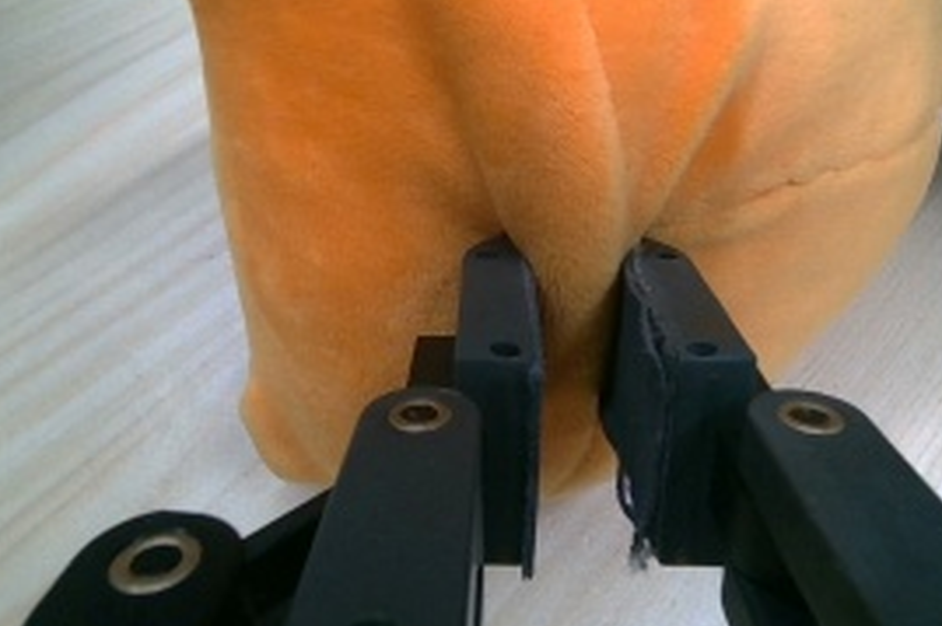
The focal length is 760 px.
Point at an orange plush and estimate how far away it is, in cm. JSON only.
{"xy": [551, 106], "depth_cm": 7.9}
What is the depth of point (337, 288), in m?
0.094
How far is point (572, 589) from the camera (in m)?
0.149
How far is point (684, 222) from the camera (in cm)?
9.4
